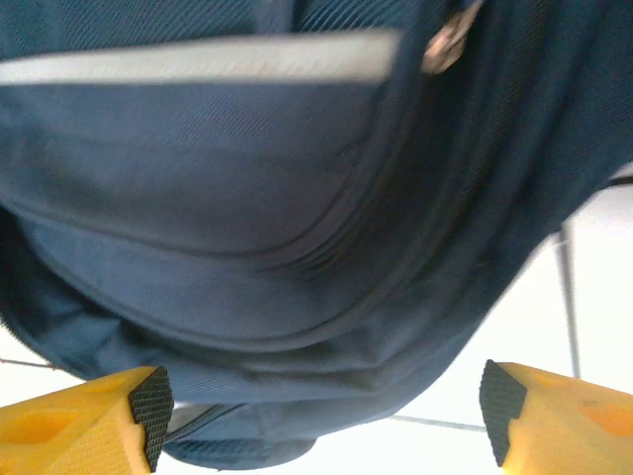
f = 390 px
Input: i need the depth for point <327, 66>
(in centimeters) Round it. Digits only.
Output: 10
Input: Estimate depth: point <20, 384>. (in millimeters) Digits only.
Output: 380
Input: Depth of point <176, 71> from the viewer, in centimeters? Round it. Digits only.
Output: 11
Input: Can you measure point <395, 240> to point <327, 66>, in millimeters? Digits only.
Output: 53
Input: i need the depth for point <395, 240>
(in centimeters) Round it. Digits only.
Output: 12
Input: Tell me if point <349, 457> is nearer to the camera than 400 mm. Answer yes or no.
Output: yes
